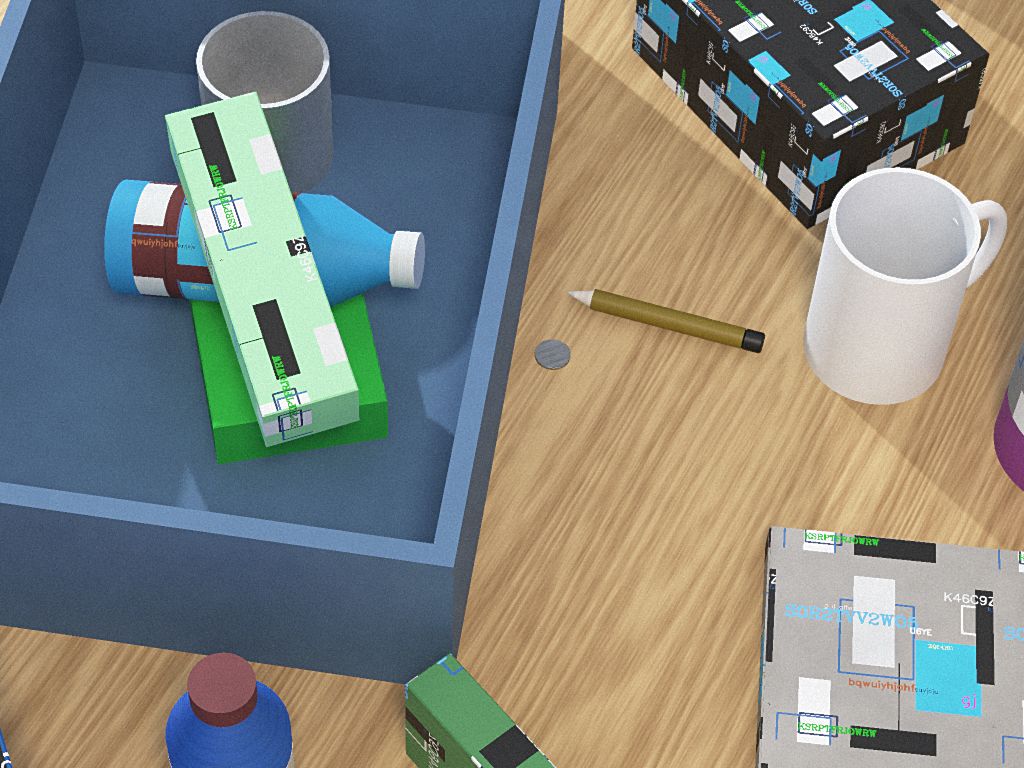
Question: The marker at (672, 319) is how far from the camera? [metres] A rough figure will do. Just the number.
Answer: 1.3

Question: Are the camera and the coin at (552, 354) separated by more than 1.9m? (Y/N)
Answer: N

Question: Distance between the marker at (672, 319) and point (484, 438) please
[metres] A rough figure will do. Just the number.
Answer: 0.2

Question: what depth is the mug at (277, 74) at
[metres] A rough figure will do. Just the number.
Answer: 1.4

Question: Which is the closer of the two, point (484, 438) or point (697, 117)?
Answer: point (484, 438)

